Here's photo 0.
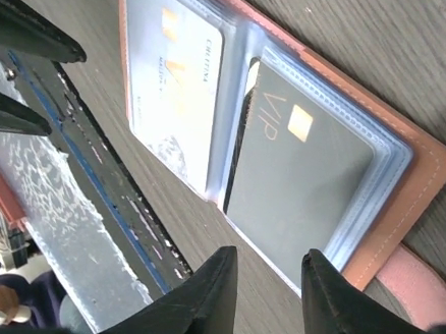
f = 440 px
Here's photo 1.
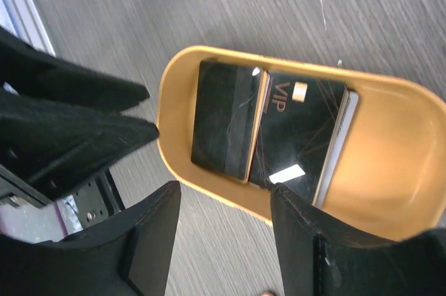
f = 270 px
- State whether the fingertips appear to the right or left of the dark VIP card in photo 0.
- Left
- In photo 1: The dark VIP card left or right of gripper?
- Right
